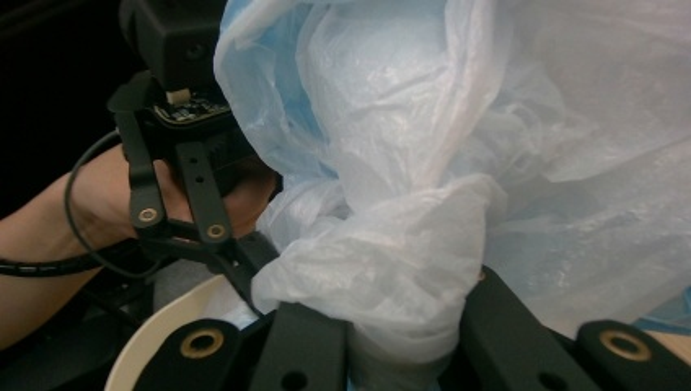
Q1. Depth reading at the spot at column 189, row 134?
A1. 14.1 centimetres.

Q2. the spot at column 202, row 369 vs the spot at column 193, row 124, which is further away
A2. The spot at column 193, row 124.

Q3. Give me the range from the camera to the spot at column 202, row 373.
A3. 5.3 centimetres.

